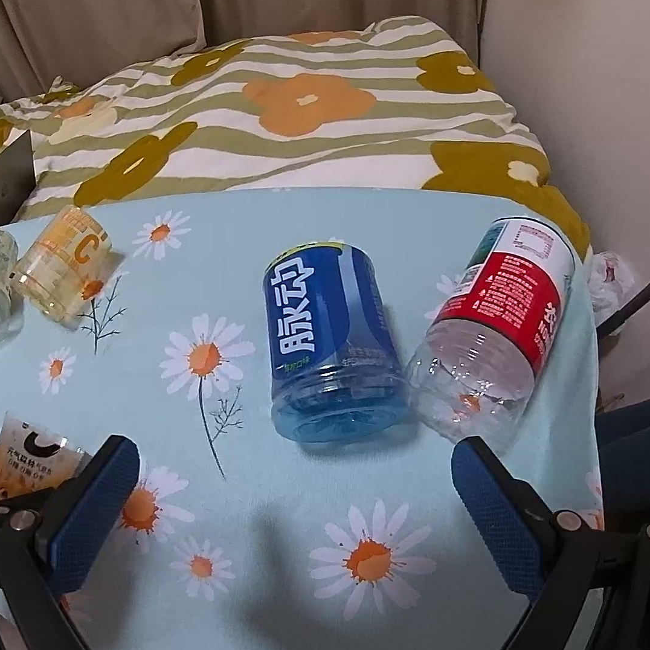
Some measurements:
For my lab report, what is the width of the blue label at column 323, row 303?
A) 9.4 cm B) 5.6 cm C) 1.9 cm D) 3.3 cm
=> B
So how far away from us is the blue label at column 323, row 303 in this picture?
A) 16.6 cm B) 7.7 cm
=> A
